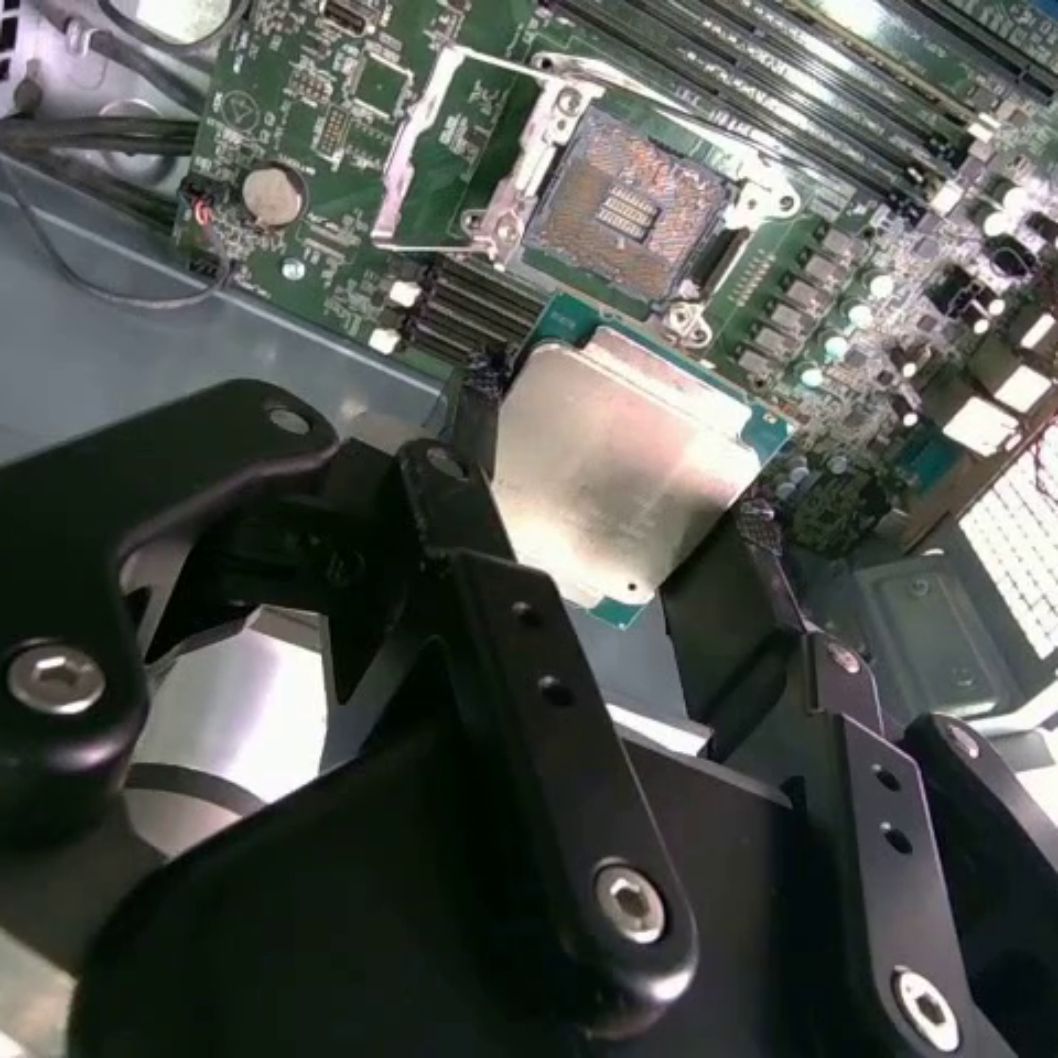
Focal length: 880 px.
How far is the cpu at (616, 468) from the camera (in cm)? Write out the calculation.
Actual size ≈ 4.1 cm
Opposite edges: (515, 385), (702, 539)
Apparent size = √((702 − 515)² + (539 − 385)²) = 242 px
Distance = focal length × actual size / apparent size = 880 × 4.1 / 242 = 14.9 cm
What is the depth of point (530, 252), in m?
0.31
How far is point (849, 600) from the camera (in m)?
0.33
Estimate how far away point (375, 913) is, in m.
0.06
